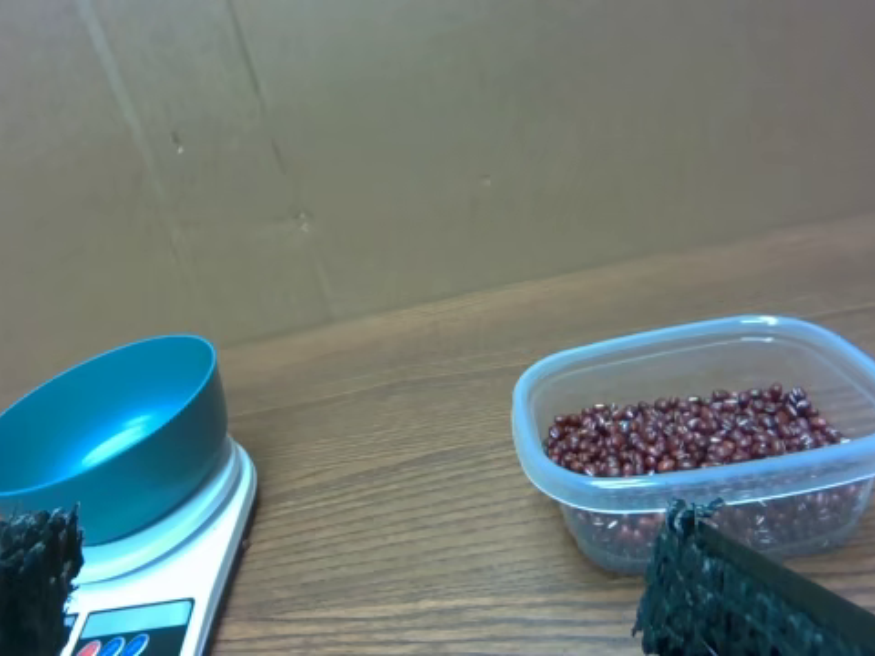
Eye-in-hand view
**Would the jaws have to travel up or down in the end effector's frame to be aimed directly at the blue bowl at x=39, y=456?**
Down.

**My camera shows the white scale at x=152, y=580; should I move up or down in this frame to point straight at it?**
Down.

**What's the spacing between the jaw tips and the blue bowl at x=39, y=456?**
40.0 cm.

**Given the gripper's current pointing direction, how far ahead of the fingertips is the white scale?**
17.4 cm.

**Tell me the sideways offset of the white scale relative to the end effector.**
Left by 12.5 cm.

